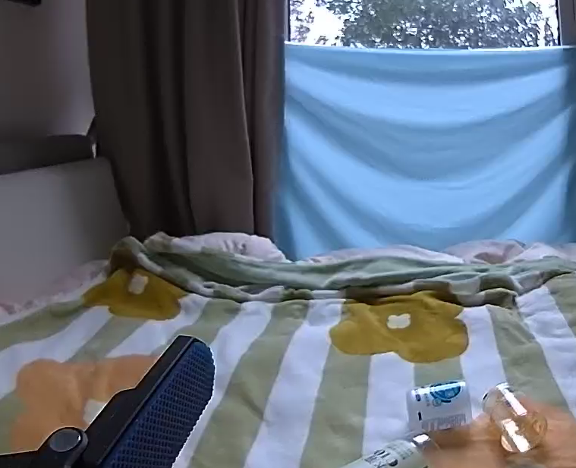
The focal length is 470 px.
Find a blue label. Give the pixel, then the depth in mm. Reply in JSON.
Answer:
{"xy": [439, 406], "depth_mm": 519}

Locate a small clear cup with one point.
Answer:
[513,422]

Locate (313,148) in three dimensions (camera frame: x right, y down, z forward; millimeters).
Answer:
(74, -256, 1390)

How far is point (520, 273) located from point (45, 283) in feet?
3.45

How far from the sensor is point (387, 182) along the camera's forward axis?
1.36 m

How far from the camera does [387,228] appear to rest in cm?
138.9

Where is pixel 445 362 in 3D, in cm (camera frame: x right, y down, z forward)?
(23.9, 20.6, 68.4)

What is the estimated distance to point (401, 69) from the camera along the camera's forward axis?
1.28 metres

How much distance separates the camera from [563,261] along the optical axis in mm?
878

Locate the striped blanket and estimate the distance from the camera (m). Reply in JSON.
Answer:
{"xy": [275, 425], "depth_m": 0.594}

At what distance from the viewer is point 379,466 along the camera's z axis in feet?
1.36

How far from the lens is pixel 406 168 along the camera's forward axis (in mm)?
1340

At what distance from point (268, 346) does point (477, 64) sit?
1.01 metres

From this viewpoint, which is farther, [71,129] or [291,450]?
[71,129]

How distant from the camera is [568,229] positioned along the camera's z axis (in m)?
1.26

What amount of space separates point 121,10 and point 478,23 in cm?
108.6

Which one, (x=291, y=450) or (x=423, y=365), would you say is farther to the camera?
(x=423, y=365)

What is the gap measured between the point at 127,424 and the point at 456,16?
4.756 feet

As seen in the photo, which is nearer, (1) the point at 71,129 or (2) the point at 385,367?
(2) the point at 385,367

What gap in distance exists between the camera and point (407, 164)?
1.34m
